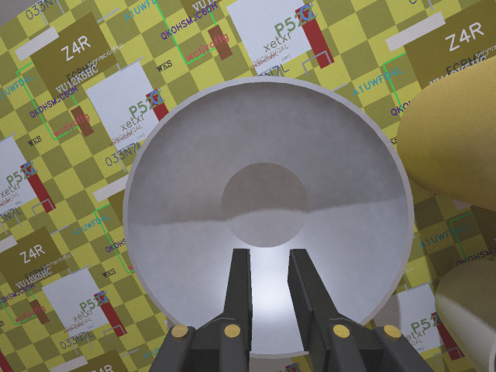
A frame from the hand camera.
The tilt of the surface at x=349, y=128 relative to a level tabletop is 69 deg.
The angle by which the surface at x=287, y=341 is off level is 82 deg.
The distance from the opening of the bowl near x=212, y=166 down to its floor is 2.9 inches.
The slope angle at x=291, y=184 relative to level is 0 deg.
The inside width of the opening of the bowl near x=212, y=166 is 8.0 inches.
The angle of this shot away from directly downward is 10 deg.
